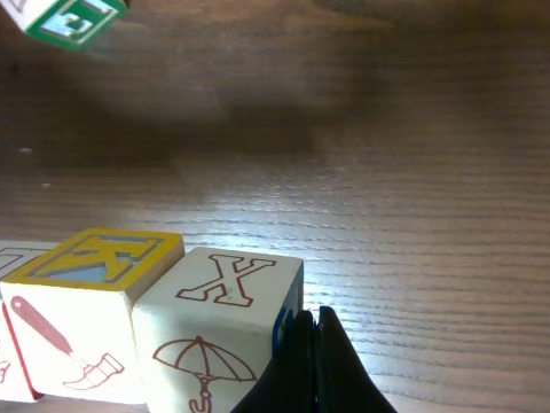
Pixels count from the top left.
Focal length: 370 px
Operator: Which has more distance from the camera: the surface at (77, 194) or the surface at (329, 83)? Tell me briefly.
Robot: The surface at (77, 194) lies farther out.
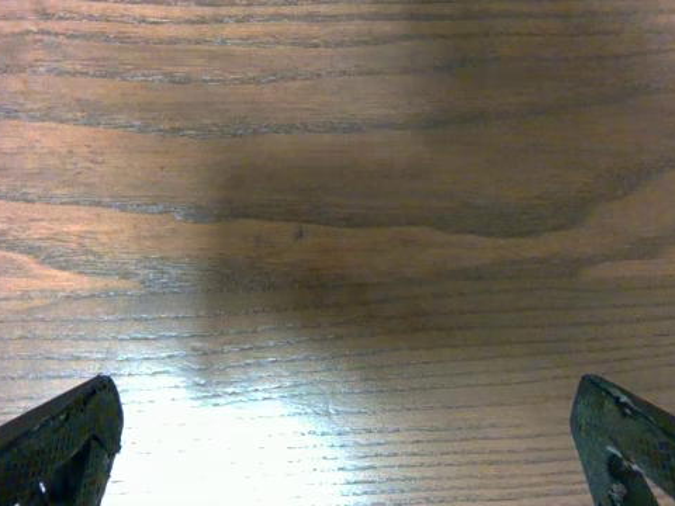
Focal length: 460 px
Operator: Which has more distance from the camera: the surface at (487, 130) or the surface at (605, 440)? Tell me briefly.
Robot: The surface at (487, 130) lies farther out.
